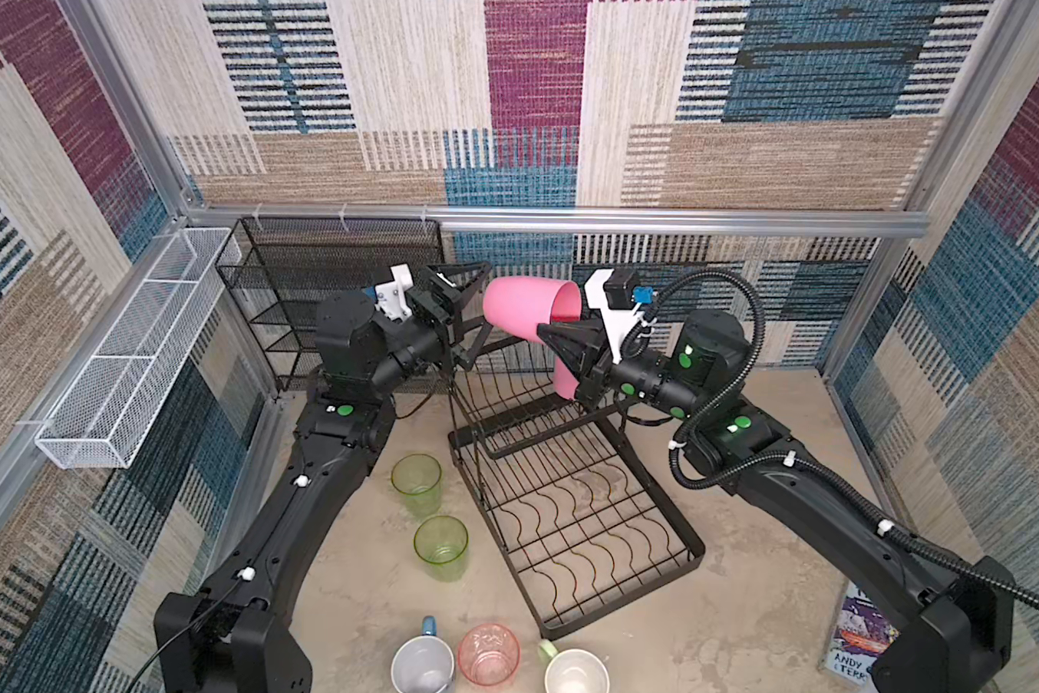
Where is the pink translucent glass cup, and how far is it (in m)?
(489, 653), 0.862 m
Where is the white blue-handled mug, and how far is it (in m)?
(422, 666), 0.829 m
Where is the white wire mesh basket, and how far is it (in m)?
(119, 384), 0.751 m
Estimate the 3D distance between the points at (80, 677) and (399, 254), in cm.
77.1
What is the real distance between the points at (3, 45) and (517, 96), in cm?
59.4
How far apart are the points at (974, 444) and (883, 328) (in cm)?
30.0
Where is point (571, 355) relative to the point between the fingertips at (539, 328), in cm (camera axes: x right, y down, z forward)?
3.6, 3.2, -0.1
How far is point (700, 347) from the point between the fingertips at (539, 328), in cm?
20.4
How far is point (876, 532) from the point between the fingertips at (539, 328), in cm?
39.1
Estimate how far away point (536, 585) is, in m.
0.92
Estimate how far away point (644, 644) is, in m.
0.88
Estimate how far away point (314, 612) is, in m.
0.91
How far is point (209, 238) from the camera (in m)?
0.96
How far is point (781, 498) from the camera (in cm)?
53.4
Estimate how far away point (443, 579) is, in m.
0.94
